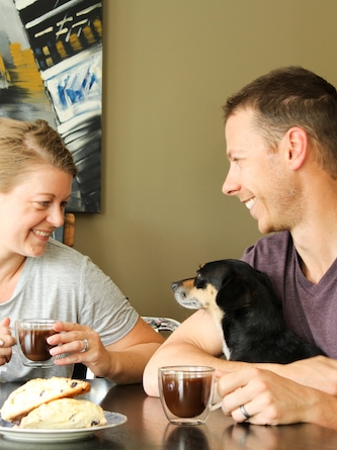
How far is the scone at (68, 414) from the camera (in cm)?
117.2
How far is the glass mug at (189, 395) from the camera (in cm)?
129.3
